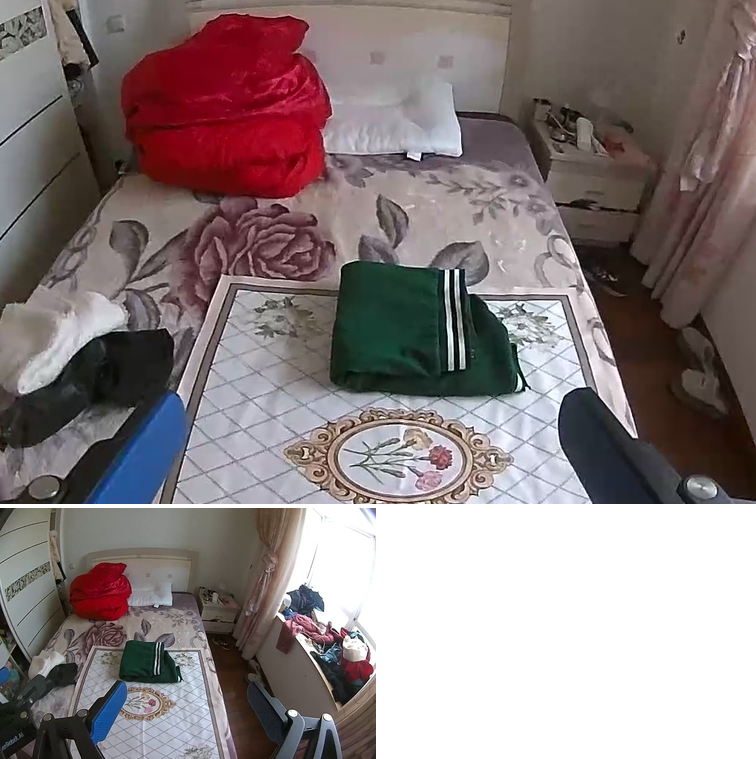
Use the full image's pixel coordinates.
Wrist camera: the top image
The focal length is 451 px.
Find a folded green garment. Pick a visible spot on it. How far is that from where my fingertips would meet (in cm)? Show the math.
Where the fingertips would meet: at (376, 375), depth ~ 13.1 cm
Folded green garment: at (419, 333), depth ~ 86.9 cm
Forward = object depth - fingertip depth = 86.9 - 13.1 = 73.8 cm
Right of the fingertips ~ 8.2 cm
Down from the fingertips ~ 11.2 cm
Distance = sqrt(forward**2 + right**2 + down**2) = sqrt(73.8**2 + 8.2**2 + 11.2**2) = 75.1 cm
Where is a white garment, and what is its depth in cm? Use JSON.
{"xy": [50, 339], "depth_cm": 69.4}
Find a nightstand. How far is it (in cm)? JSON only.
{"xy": [594, 168], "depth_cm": 159.8}
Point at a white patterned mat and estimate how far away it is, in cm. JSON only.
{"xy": [388, 496], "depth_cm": 68.0}
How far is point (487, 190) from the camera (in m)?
1.321
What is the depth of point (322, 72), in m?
1.660
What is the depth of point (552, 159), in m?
1.568
